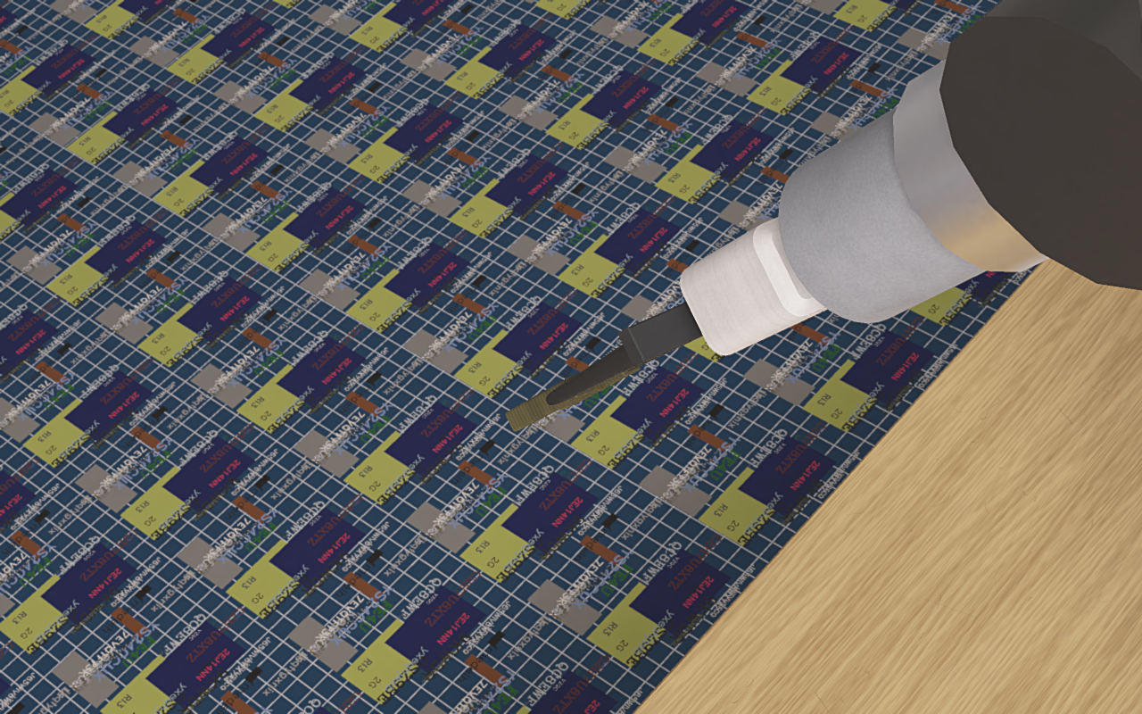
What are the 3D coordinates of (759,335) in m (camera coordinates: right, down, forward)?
(0.054, -0.006, 0.599)

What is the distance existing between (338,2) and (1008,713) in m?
1.686

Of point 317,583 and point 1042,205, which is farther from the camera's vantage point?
point 317,583

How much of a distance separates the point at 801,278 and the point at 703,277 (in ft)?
0.117

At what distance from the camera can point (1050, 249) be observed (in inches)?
20.09

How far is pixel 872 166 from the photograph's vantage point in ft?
1.808

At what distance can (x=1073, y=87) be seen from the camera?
1.528ft

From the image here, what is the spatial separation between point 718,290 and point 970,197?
10.0 cm

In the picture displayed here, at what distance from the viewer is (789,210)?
58.0 centimetres

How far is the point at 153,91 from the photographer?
8.038 ft

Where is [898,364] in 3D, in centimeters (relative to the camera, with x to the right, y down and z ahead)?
(31.2, 0.7, 199.0)

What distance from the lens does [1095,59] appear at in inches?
17.88

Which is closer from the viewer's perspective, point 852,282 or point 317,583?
point 852,282

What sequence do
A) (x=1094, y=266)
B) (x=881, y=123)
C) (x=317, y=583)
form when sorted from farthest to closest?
(x=317, y=583)
(x=881, y=123)
(x=1094, y=266)

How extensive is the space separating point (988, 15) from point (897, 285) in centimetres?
10.9

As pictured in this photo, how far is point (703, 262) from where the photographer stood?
606 millimetres

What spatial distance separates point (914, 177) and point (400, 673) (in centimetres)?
138.1

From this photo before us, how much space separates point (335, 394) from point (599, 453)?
28.8 cm

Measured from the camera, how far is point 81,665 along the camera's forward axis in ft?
6.291

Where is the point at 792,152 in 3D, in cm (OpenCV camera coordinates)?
(23.3, -21.6, 220.4)

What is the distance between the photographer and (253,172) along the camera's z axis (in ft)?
7.631

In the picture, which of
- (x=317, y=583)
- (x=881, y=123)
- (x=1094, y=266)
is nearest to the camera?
(x=1094, y=266)

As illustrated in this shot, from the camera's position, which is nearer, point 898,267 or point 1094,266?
point 1094,266
